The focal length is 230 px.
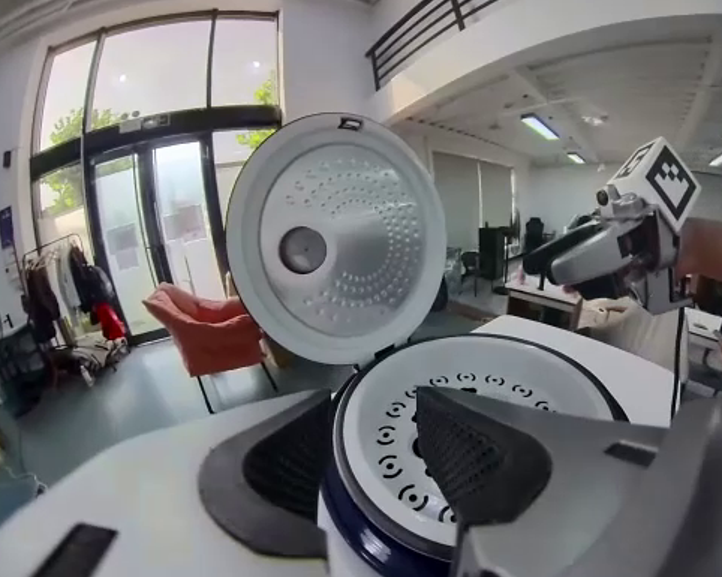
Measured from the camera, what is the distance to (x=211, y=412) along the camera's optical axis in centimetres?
132.6

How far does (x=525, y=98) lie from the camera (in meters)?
1.97

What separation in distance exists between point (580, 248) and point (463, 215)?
4359mm

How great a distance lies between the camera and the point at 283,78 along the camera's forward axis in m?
2.07

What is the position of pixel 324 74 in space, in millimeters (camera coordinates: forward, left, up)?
(2234, 514, 2761)

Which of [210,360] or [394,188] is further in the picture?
[210,360]

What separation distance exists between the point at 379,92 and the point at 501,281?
145.16 inches

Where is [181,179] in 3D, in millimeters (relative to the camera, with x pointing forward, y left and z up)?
(2054, 2051, 1217)

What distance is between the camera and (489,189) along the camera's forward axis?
13.294 ft

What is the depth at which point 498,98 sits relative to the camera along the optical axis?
2145mm

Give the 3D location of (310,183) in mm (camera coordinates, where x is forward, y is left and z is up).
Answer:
(203, 49, 100)

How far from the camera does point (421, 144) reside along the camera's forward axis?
3105 millimetres

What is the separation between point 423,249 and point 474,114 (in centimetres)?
399.1

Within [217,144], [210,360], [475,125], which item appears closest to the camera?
[210,360]

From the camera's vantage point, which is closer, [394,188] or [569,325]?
[394,188]

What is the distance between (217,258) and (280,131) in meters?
2.85

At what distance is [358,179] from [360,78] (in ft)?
11.59

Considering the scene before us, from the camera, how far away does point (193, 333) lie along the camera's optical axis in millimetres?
1224

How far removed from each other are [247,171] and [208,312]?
1867mm

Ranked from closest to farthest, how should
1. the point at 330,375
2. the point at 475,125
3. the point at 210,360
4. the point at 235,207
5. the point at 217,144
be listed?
the point at 235,207, the point at 210,360, the point at 330,375, the point at 217,144, the point at 475,125

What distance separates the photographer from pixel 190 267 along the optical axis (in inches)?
92.99

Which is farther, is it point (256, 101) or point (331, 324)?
point (256, 101)

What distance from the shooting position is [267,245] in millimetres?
189
